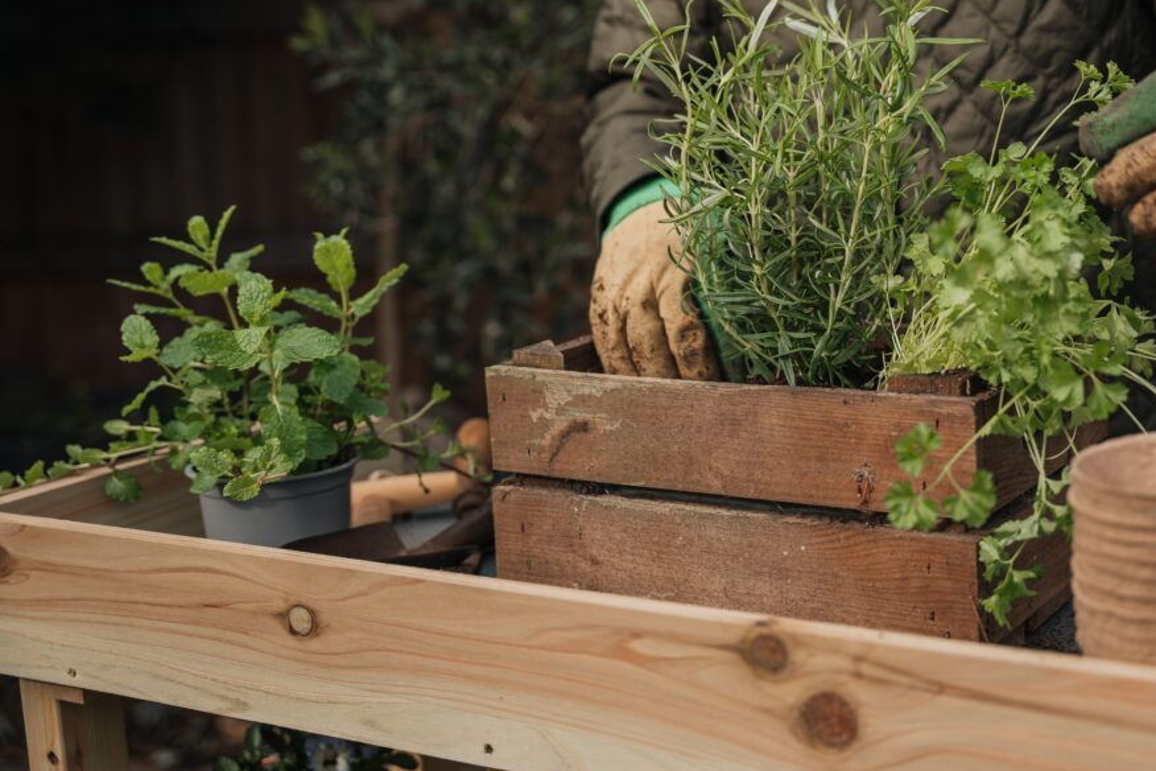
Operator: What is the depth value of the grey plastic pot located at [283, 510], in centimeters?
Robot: 146 cm
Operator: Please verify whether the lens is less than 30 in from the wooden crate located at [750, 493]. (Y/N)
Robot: N
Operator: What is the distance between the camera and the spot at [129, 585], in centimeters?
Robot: 138 cm
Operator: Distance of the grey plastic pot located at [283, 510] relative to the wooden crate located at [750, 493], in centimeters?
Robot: 36 cm
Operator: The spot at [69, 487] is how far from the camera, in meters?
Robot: 1.50 m
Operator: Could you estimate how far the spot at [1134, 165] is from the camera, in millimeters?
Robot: 1226 mm
